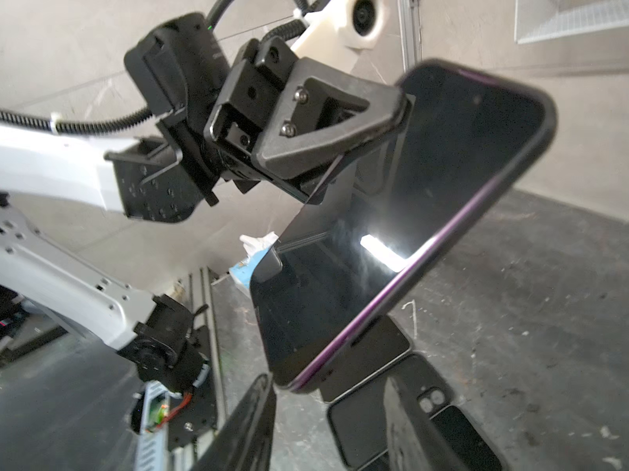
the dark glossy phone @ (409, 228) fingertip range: 60 mm
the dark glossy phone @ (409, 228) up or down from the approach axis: up
